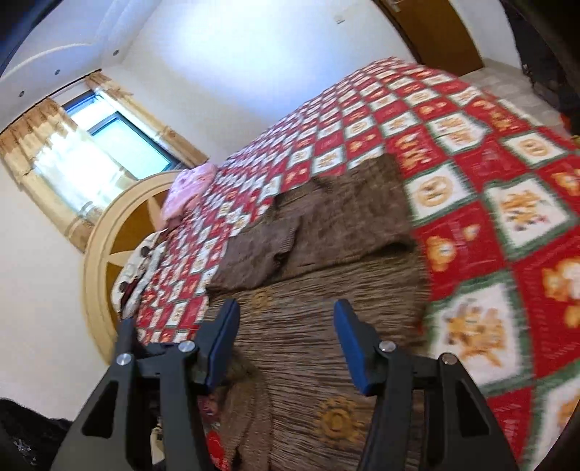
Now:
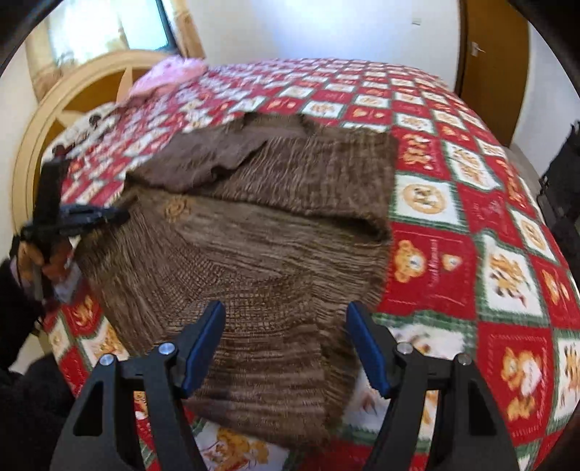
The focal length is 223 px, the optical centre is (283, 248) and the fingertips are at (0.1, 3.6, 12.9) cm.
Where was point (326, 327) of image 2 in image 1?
[399, 332]
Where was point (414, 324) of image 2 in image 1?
[459, 297]
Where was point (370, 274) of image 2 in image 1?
[416, 279]
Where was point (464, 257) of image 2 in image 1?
[480, 221]
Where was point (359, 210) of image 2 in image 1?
[390, 236]
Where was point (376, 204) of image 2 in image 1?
[399, 225]
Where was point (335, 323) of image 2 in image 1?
[404, 326]
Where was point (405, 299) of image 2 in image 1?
[448, 282]
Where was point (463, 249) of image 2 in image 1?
[477, 214]
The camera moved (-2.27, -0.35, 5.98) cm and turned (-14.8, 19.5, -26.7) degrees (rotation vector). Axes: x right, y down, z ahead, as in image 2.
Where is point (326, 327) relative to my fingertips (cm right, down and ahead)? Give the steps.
Same point in image 1: (399, 332)
Lens distortion: too large to triangulate
Estimated depth ≈ 14.7 cm
Right of the camera ≈ 3.0 cm
Down from the camera ≈ 5.5 cm
Offset = (right, down, depth) − fingertips = (3.0, 5.5, 14.7) − (0.1, 3.6, 12.9) = (2.9, 1.9, 1.8) cm
Would closing now pinch that exact spot? no
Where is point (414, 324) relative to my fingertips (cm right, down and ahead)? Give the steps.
Same point in image 1: (459, 297)
Lens distortion: too large to triangulate
Estimated depth ≈ 12.5 cm
Right of the camera ≈ 8.9 cm
Down from the camera ≈ 5.2 cm
Offset = (right, down, depth) − fingertips = (8.9, 5.2, 12.5) − (0.1, 3.6, 12.9) = (8.8, 1.6, -0.4) cm
Would closing now pinch that exact spot? no
